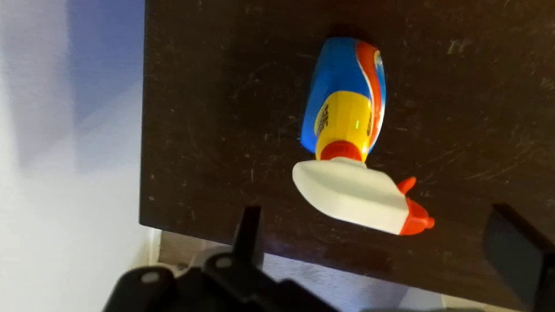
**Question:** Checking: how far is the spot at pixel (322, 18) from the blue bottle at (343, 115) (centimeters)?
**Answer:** Roughly 18.4 cm.

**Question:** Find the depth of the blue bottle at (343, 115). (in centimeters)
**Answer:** I'd estimate 32.7 cm.

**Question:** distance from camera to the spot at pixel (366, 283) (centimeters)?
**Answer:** 163.6 cm, roughly.

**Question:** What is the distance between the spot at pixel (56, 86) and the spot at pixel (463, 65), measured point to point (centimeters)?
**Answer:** Looks like 61.2 cm.

